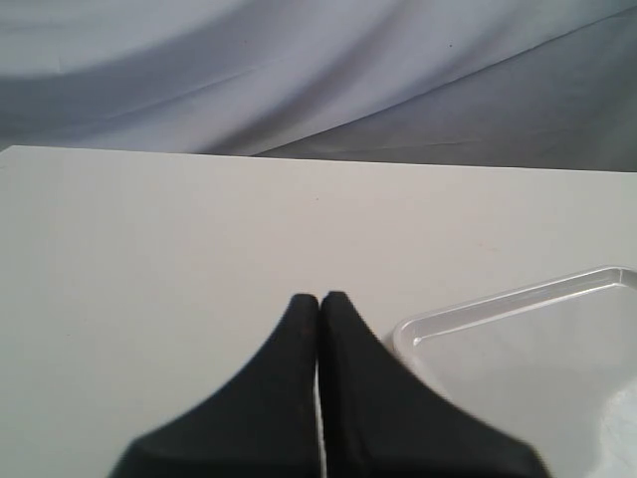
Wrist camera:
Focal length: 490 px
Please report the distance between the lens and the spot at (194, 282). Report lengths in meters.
0.464 m

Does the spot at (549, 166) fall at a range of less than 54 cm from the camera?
No

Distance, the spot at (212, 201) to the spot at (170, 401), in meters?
0.305 m

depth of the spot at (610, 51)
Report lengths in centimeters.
114.4 cm

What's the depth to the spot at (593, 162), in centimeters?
129.2 cm

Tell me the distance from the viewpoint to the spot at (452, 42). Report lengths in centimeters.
111.6 cm

